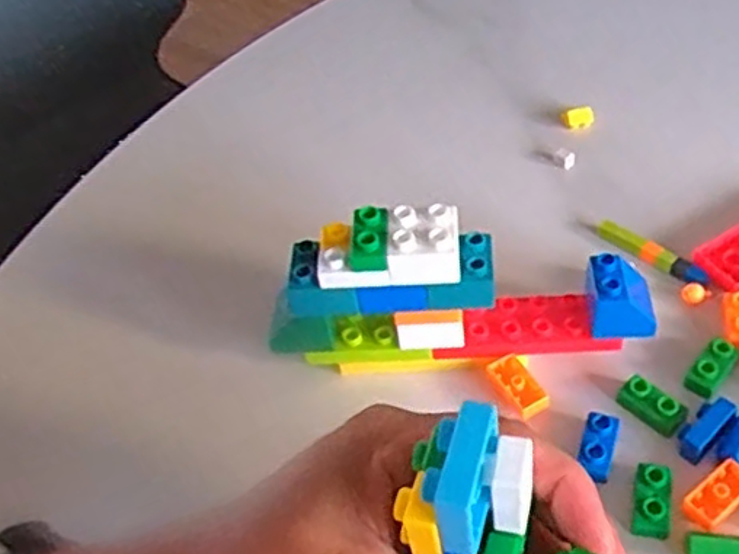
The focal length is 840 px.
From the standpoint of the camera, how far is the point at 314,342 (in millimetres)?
425

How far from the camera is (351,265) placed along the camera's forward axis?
0.378m

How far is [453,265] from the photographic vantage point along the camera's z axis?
0.372 metres

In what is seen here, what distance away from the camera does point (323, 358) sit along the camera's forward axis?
1.405 feet

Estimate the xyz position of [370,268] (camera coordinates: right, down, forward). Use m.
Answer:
(0.002, -0.003, 0.376)

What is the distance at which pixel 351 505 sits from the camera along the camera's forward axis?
0.257 m

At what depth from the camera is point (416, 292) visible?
0.385m

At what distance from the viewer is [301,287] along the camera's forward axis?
39.0 centimetres

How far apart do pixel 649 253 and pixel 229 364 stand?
0.777ft

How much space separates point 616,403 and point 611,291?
0.056 m

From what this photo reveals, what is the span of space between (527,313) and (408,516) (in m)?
0.211

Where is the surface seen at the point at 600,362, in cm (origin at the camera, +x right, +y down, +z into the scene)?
(11.9, 4.5, 42.1)

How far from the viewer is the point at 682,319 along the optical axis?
1.403ft

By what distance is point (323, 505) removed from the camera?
25.8 cm

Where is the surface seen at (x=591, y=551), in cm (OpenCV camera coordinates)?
(6.8, 8.4, 24.9)
